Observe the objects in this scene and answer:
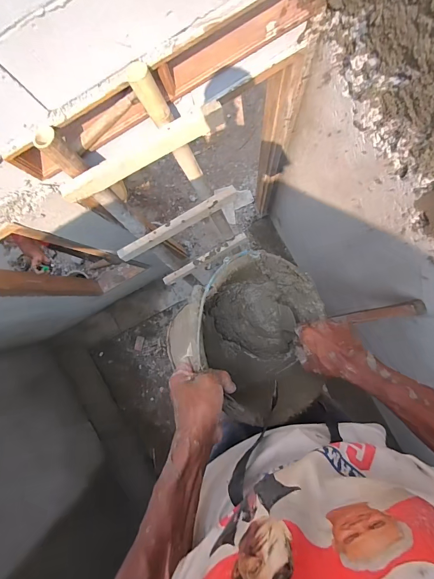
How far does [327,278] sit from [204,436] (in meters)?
1.98

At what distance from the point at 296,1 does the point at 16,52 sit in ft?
2.42

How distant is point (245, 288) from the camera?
653 mm

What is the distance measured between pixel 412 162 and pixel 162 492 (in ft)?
3.38

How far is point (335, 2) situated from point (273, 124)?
66.7 centimetres

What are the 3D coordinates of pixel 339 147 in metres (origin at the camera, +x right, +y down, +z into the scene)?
(0.483, -0.560, 1.253)

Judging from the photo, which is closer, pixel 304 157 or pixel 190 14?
pixel 190 14

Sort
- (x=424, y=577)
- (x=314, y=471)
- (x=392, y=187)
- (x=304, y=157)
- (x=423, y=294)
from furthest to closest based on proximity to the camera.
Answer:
(x=304, y=157) > (x=423, y=294) > (x=392, y=187) > (x=314, y=471) > (x=424, y=577)

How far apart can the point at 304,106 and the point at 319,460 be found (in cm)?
142.4

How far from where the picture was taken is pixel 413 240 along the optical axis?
108.9cm

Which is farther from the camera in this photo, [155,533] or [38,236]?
[38,236]

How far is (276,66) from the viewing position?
3.412ft

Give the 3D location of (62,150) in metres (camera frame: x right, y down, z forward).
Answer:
(-0.389, -0.350, 0.804)

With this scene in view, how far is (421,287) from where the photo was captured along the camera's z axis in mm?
1192

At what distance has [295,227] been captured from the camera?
8.210 feet

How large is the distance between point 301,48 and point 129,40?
596mm

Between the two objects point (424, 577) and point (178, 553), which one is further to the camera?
point (178, 553)

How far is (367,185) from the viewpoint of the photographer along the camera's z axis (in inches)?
47.22

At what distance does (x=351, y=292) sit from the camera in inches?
75.43

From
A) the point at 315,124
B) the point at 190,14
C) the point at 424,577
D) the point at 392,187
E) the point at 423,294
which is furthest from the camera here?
the point at 315,124

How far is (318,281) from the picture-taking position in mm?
2321

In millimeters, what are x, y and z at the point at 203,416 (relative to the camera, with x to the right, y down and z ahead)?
(-17, 159, 399)

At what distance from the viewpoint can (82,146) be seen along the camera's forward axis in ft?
2.97
